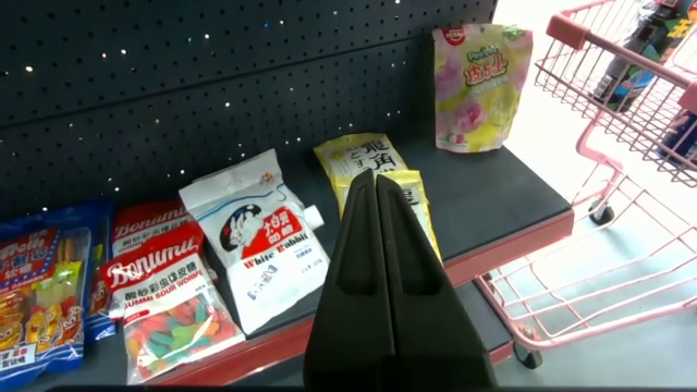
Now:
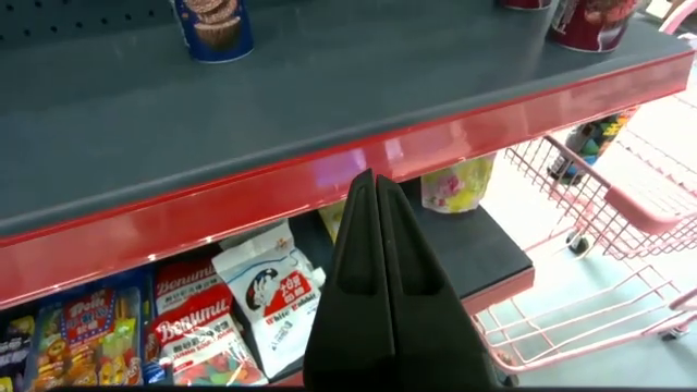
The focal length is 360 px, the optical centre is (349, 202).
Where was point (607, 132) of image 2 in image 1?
[672, 32]
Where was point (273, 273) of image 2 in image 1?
[256, 210]
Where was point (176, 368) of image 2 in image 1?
[128, 319]
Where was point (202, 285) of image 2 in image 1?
[168, 226]
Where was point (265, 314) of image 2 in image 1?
[243, 255]
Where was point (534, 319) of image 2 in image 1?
[556, 291]
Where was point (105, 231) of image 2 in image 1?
out of view
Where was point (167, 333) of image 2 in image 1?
[118, 278]
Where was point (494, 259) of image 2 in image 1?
[524, 202]
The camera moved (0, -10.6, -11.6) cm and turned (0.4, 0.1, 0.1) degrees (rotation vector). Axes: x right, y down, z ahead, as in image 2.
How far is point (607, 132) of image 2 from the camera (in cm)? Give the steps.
Same point in image 1: (672, 32)
Lens distortion: small
Corrected for the turn = (672, 32) rotated by (-0.4, -0.1, -0.1) degrees = (670, 35)
Parallax in y = 35 - 132 = -97 px
Pixels from centre = 35 - 202 = -167 px
Depth = (focal length * move down - pixels from centre * move ahead) / parallax = (360 * (-10.6) - (-167) * (-11.6)) / (-97) = (-3816 - 1937.2) / (-97) = -5753.2 / (-97) = 59.3 cm
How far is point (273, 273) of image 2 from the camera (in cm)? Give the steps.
Same point in image 1: (256, 210)
Lens distortion: small
Corrected for the turn = (256, 210) rotated by (-0.4, -0.1, -0.1) degrees = (255, 213)
Parallax in y = 213 - 273 = -60 px
Pixels from centre = 213 - 202 = 11 px
Depth = (focal length * move down - pixels from centre * move ahead) / parallax = (360 * (-10.6) - 11 * (-11.6)) / (-60) = (-3816 - (-127.6)) / (-60) = -3688.4 / (-60) = 61.5 cm
